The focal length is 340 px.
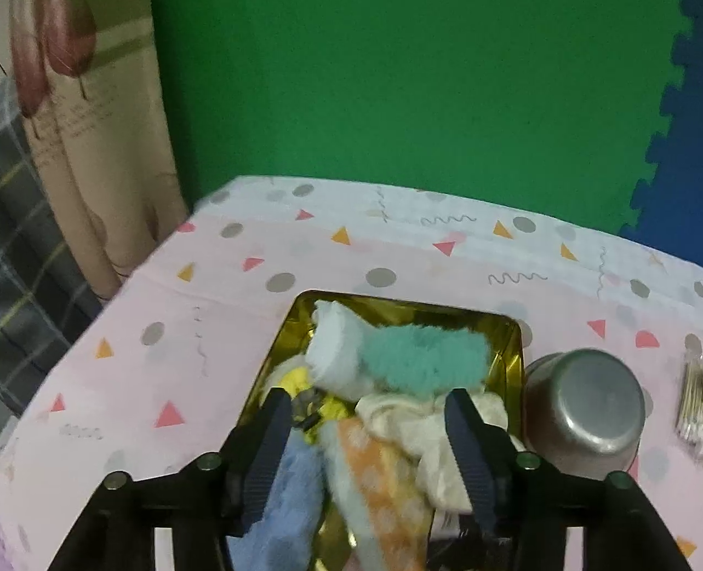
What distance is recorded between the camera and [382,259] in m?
0.367

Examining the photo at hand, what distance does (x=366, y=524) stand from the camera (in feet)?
0.495

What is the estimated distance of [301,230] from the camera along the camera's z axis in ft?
1.377

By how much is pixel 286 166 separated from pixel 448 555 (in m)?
0.554

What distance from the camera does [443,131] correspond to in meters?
0.403

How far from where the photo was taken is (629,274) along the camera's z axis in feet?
1.037

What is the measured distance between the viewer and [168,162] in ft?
1.703

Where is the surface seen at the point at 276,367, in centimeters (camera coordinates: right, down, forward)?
(-5.5, 5.9, 23.6)

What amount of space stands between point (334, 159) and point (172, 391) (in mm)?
392

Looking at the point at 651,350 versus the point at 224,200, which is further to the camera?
the point at 224,200

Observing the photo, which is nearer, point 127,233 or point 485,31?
point 485,31

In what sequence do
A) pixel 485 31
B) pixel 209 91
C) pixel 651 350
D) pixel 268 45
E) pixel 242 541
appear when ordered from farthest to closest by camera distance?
pixel 209 91 → pixel 268 45 → pixel 485 31 → pixel 651 350 → pixel 242 541

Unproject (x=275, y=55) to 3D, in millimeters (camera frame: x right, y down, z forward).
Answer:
(-117, -346, 411)

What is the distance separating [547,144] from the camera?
0.353m

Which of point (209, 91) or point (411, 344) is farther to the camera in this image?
point (209, 91)

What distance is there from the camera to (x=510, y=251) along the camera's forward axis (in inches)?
14.16

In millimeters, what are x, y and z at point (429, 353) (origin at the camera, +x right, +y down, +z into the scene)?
(46, 41, 194)

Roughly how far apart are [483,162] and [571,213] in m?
0.146

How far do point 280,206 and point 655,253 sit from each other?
555mm

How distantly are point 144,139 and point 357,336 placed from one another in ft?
1.636

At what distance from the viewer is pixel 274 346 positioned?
0.785ft

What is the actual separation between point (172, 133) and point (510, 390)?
0.719 m

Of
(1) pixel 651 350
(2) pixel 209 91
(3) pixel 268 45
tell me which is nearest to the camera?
(1) pixel 651 350
